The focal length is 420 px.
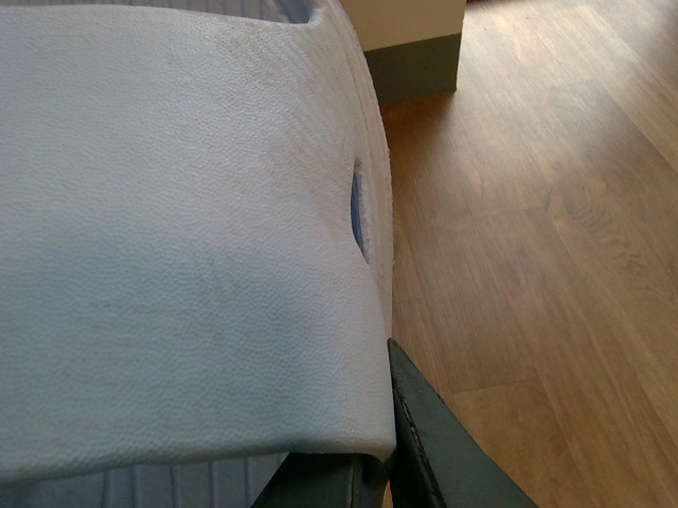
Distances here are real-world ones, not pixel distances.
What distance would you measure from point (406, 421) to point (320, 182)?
0.044m

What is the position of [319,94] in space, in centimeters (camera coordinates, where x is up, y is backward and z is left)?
(3.2, -8.1, 0.4)

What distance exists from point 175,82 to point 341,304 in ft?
0.147

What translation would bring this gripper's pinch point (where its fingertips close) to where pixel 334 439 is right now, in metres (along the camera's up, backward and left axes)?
(-0.003, 0.041, 0.009)

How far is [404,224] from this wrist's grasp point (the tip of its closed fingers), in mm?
544

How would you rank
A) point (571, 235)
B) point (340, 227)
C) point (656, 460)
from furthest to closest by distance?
point (571, 235), point (656, 460), point (340, 227)

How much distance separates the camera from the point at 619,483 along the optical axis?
1.359 feet

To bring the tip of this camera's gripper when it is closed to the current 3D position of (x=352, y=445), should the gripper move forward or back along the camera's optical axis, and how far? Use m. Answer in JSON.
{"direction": "back", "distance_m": 0.038}

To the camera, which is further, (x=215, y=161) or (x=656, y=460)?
(x=656, y=460)

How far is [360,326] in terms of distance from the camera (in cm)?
7.1

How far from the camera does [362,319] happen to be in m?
0.073

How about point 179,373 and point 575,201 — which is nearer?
point 179,373

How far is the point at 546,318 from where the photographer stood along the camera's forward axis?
524 millimetres

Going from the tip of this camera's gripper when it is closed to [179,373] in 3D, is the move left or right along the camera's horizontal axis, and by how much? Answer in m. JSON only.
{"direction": "left", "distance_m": 0.029}

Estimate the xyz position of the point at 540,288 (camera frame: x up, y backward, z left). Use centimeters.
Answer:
(-3.8, -54.8, -26.3)

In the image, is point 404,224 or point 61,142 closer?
point 61,142

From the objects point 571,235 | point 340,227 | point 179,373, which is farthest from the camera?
point 571,235

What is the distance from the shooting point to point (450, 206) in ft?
2.106

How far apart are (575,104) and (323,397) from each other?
33.98 inches

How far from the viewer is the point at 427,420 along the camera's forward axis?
0.070m

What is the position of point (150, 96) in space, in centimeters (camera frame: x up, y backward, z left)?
(2.6, -6.6, 3.0)

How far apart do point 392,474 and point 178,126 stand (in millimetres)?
73

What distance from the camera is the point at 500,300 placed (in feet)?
1.789

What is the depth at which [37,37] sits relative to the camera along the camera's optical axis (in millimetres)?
68

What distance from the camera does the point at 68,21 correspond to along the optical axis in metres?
0.070

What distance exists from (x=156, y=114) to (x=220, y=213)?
0.78 inches

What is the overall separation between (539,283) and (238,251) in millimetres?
567
